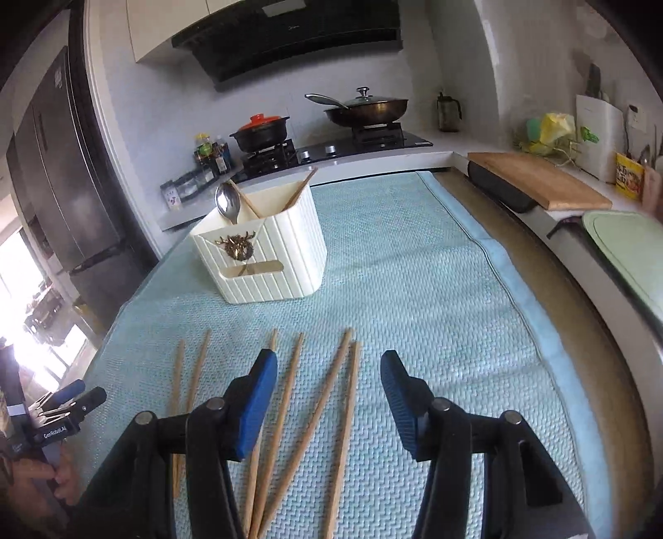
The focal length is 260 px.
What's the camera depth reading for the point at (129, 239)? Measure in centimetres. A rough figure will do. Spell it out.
seventy-seven centimetres
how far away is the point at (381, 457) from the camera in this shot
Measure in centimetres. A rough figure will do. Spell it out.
seventeen centimetres
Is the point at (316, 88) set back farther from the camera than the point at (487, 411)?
yep
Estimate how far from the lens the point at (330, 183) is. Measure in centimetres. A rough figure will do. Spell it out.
sixty-nine centimetres
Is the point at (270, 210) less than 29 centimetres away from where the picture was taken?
nope
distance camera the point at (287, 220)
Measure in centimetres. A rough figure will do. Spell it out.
twenty-eight centimetres
